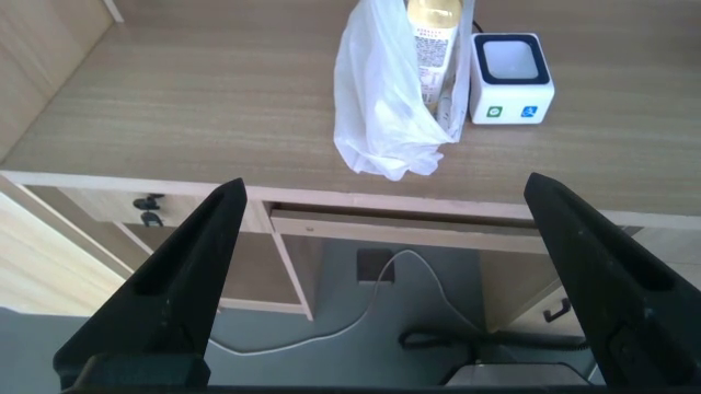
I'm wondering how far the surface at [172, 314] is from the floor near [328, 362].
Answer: 95.7 centimetres
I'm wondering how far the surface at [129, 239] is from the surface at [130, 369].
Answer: 70.1 centimetres
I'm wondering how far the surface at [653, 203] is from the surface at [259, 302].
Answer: 82.7 centimetres
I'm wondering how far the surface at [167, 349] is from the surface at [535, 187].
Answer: 11.5 centimetres
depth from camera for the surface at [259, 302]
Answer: 94.1 centimetres
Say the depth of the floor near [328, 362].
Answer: 95.0 centimetres
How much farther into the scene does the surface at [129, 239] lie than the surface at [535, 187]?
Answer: 54.0 centimetres
